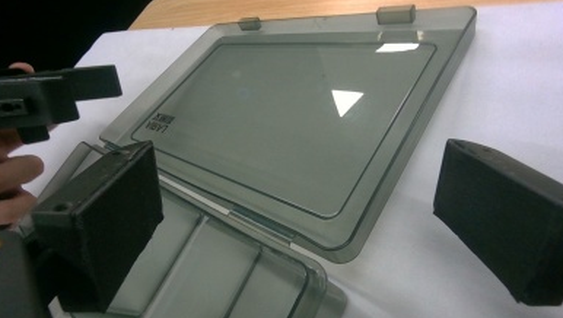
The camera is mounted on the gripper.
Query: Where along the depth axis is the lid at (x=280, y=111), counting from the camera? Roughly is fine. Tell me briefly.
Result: Around 194 millimeters.
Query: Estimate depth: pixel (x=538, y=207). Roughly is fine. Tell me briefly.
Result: Roughly 62 millimeters from the viewpoint.
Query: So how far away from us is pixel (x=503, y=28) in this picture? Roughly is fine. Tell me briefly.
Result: Around 151 millimeters.
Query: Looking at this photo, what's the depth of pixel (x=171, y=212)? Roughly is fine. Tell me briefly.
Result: 170 millimeters or so.
